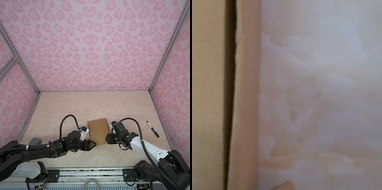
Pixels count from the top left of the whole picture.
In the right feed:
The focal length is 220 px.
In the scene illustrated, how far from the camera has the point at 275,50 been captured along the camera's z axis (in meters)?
0.13

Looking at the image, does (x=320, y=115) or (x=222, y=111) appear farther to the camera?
(x=320, y=115)

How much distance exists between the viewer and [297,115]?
0.13 metres

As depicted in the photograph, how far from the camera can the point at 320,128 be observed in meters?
0.12

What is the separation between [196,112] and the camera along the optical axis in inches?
2.93

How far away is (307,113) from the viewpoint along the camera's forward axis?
0.411ft

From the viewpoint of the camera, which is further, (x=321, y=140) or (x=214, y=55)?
(x=321, y=140)

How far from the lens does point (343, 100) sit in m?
0.12

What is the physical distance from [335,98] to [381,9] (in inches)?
1.68

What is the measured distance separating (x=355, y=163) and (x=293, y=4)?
0.08 metres

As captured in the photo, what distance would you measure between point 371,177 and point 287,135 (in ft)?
0.13

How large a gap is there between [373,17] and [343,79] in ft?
0.10

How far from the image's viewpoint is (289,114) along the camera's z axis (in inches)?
4.94

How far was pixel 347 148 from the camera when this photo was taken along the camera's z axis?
0.408 ft

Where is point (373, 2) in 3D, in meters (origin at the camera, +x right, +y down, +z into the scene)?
(0.036, -0.040, 0.127)

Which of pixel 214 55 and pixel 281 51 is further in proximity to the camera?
pixel 281 51

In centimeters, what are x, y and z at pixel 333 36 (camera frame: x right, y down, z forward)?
(2.0, -2.7, 12.7)
